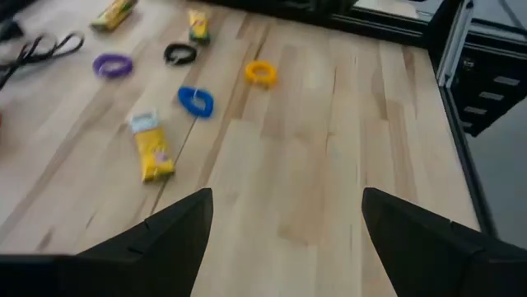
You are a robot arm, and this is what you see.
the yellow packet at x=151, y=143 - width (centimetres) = 3.1
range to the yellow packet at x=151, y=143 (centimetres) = 30.0
